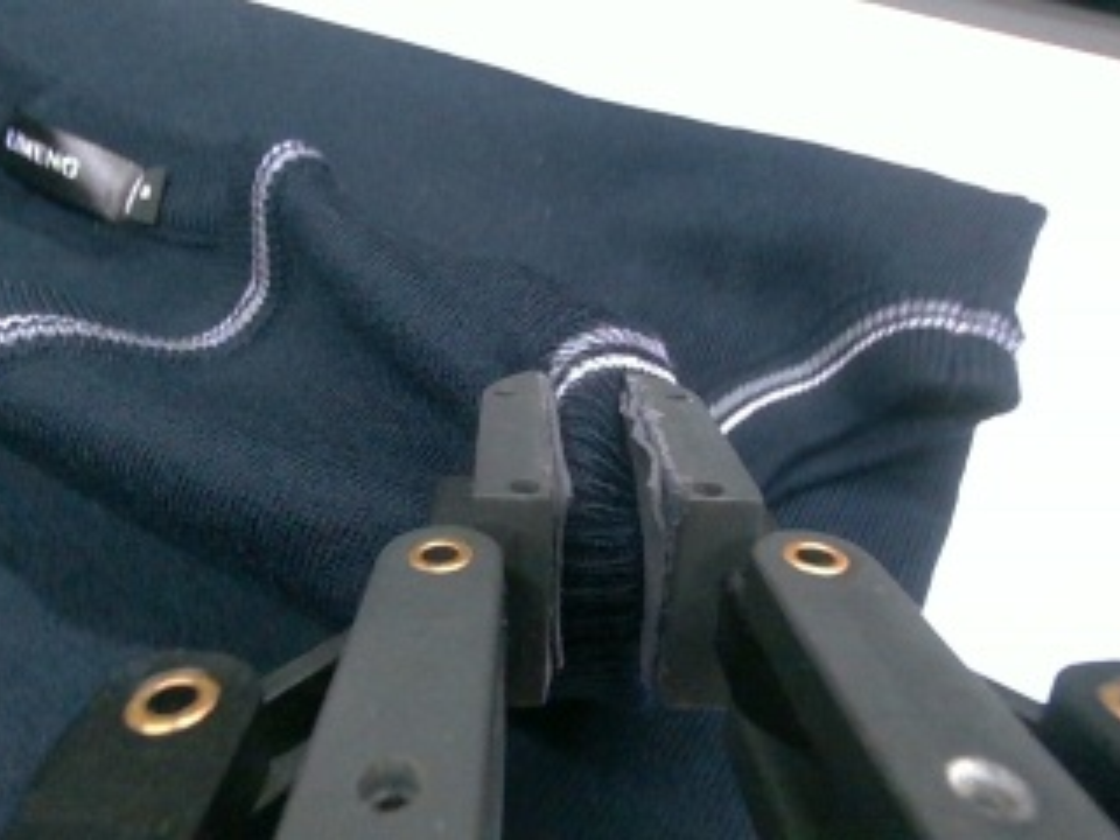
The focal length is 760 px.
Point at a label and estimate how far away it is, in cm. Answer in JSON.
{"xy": [78, 173], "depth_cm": 20.7}
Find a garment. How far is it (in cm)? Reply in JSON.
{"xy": [131, 414], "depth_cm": 15.7}
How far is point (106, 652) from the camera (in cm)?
13.8
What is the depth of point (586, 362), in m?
0.141
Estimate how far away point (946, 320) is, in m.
0.167
